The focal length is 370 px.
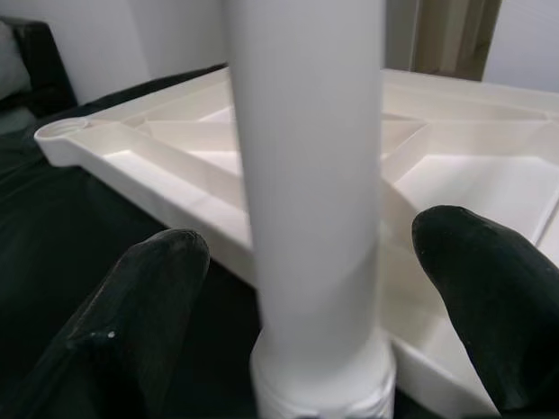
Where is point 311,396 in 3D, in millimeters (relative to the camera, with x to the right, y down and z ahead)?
(9, 52, 102)

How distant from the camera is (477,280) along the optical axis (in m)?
0.074

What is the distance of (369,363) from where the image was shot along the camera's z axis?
11.0cm

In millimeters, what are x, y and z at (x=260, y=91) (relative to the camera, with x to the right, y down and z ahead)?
(-4, -25, 77)

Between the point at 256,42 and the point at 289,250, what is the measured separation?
48 millimetres

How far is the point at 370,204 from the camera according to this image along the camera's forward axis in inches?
3.81

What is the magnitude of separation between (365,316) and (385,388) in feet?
0.086

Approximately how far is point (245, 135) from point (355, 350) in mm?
68

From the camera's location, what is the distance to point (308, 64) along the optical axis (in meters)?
0.075

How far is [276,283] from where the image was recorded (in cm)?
9.5

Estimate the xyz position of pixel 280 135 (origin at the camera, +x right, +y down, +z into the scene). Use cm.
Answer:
(0.0, -1.6, 7.7)

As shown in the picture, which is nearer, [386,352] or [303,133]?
[303,133]

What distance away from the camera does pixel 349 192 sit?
9.0 cm

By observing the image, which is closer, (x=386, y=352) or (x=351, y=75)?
(x=351, y=75)

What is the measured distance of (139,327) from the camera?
0.063 m

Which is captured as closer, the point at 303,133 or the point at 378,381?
the point at 303,133

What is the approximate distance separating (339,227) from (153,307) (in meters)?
0.047

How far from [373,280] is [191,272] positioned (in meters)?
0.050

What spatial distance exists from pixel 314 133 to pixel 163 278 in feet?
0.145

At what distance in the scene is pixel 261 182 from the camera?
0.275ft

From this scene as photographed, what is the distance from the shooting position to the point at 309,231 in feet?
0.292
